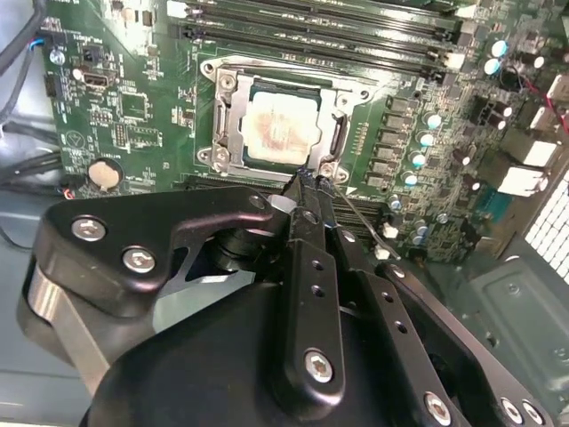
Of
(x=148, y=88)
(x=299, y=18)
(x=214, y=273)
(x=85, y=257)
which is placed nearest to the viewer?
(x=85, y=257)

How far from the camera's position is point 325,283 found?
0.281ft

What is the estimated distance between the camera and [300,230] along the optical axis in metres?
0.11

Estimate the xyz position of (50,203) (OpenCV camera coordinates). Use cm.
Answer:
(-17.7, -0.7, 26.6)

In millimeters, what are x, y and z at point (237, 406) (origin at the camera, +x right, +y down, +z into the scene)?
(-7, 31, 56)

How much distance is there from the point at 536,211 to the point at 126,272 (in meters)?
0.24

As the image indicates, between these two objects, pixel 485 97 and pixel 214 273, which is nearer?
pixel 214 273

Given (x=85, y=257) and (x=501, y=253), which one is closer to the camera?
(x=85, y=257)

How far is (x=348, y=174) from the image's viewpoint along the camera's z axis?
24.0 centimetres

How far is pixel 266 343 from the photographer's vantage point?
0.07 meters

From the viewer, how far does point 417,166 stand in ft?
0.78

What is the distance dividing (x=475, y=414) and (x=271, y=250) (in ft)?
0.22

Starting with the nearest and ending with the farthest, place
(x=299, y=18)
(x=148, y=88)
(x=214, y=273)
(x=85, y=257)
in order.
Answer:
1. (x=85, y=257)
2. (x=214, y=273)
3. (x=299, y=18)
4. (x=148, y=88)

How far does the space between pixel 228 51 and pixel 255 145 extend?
0.06m

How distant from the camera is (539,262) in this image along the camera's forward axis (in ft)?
0.68

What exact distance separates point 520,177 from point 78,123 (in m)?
0.28

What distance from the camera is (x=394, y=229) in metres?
0.24

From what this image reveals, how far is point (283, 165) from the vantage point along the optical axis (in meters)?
0.23

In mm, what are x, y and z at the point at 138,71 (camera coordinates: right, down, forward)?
(-85, -83, 206)

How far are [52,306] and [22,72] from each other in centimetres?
21.9

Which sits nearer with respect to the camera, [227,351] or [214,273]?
[227,351]

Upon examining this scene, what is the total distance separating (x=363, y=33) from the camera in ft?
0.63

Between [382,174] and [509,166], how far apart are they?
74 millimetres
